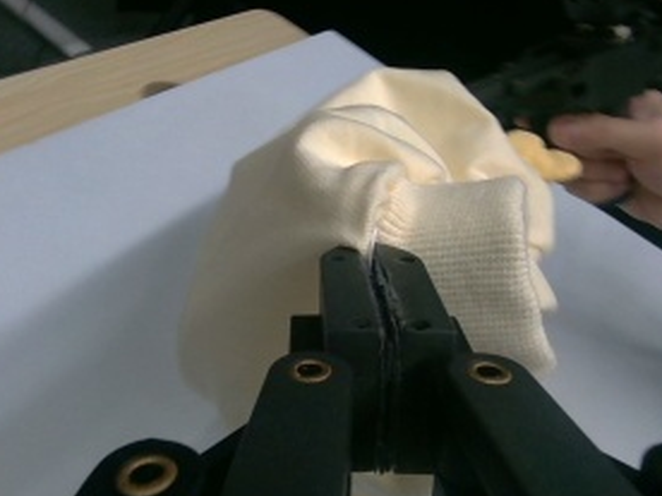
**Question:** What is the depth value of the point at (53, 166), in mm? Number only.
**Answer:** 363

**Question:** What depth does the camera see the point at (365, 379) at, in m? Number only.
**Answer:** 0.081

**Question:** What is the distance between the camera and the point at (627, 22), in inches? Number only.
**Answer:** 11.4

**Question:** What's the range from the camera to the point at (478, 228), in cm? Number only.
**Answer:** 12.6

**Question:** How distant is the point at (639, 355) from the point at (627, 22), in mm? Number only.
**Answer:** 283

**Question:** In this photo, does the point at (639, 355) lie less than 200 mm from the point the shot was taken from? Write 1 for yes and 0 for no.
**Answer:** 0

